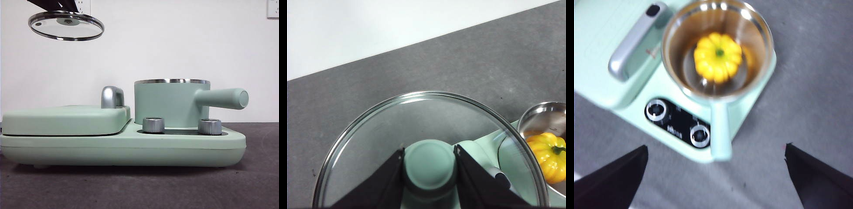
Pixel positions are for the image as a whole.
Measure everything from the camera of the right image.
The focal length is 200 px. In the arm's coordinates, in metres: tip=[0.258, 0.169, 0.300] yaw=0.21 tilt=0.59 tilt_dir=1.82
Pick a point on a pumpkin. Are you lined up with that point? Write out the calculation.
Pumpkin: at (718, 57)
Spot straight below the gripper: (719, 148)
Error right in the image: about -0.003 m
Error up in the image: about 0.141 m
Image right, in the arm's axes = (cos(yaw), sin(yaw)) = (cos(0.21), sin(0.21)) = (0.978, 0.208)
Image up, in the arm's axes = (-sin(yaw), cos(yaw)) = (-0.208, 0.978)
Move = error right * image right + error up * image up = -0.003 * (0.978, 0.208) + 0.141 * (-0.208, 0.978) = (-0.032, 0.137) m
New position = tip + move = (0.258, 0.169) + (-0.032, 0.137) = (0.226, 0.306) m
Length of the move = sqrt((-0.032)^2 + 0.137^2) = 0.141 m
Lined up (within 0.02 m)? 0.141 >= 0.02, so no
